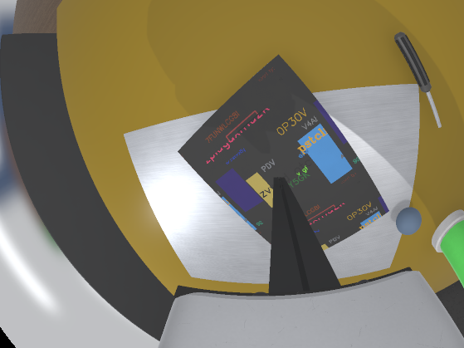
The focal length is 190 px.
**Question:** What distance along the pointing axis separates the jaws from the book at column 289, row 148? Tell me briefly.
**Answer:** 1.7 inches in the pointing direction.

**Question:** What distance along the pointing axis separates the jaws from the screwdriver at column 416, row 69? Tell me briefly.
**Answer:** 0.6 inches in the pointing direction.

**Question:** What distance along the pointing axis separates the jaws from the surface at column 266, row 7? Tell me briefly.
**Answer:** 2.0 inches in the pointing direction.

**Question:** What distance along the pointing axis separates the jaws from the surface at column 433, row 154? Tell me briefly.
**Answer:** 1.0 inches in the pointing direction.

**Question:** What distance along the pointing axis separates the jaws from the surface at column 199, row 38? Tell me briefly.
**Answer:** 2.5 inches in the pointing direction.

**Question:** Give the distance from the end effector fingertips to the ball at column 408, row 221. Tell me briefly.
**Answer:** 7.6 inches from the fingertips.

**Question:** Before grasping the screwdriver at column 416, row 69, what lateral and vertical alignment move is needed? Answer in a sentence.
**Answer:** Jog 6.1 inches to the right and 4.5 inches up.

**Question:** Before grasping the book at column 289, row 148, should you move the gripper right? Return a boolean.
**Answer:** true

